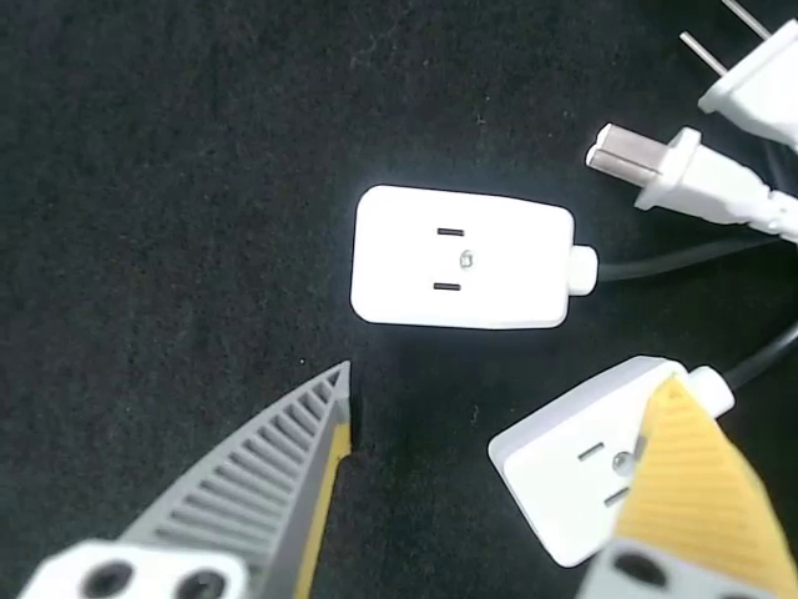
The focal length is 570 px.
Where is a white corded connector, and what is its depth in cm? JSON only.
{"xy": [444, 258], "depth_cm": 12.3}
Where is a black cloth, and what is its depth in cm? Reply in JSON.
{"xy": [195, 144], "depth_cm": 14.1}
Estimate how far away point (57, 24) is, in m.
0.14
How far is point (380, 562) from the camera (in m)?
0.15
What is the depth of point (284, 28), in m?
0.14
